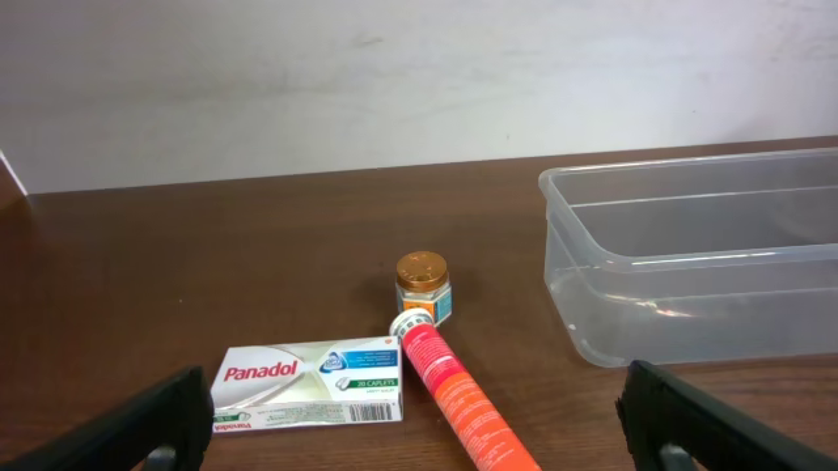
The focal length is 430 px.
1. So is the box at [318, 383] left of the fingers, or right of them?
Confirmed: left.
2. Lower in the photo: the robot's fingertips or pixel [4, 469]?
In the photo, pixel [4, 469] appears lower than the robot's fingertips.
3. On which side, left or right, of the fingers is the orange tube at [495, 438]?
right
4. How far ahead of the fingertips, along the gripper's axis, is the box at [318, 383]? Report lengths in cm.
12.7cm ahead.
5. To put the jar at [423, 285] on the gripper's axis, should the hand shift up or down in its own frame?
Shift down.
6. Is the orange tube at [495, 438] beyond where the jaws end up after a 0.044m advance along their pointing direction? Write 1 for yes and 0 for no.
1
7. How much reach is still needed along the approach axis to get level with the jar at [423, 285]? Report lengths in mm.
Estimated 197mm.
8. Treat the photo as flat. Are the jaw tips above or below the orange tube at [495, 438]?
The jaw tips appear above the orange tube at [495, 438] in the photo.
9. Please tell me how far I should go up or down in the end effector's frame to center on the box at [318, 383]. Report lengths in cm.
The gripper should go 12.7cm down.
